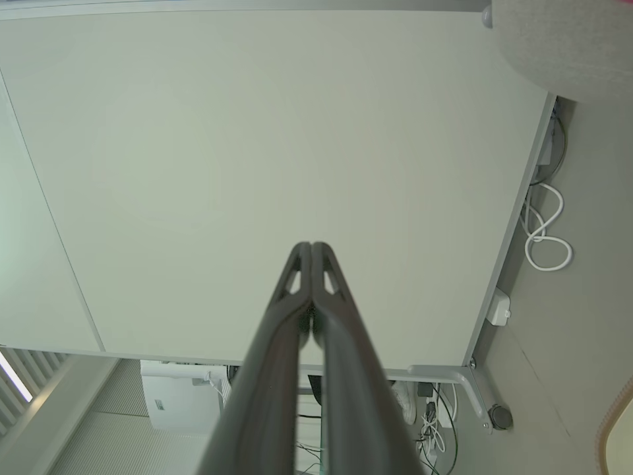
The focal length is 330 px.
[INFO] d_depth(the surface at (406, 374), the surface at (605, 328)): 44 cm
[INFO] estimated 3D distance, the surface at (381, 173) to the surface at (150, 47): 54 cm
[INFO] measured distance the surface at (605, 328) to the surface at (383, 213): 48 cm
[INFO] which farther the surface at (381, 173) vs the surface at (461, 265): The surface at (461, 265)
